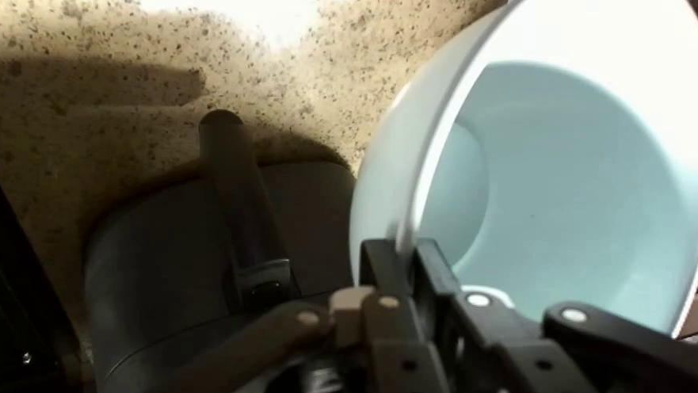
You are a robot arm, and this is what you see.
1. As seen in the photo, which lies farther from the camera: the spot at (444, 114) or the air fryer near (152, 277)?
air fryer near (152, 277)
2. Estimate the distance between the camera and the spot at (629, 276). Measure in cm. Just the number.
26.0
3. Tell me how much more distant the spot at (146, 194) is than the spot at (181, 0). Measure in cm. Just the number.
8.2
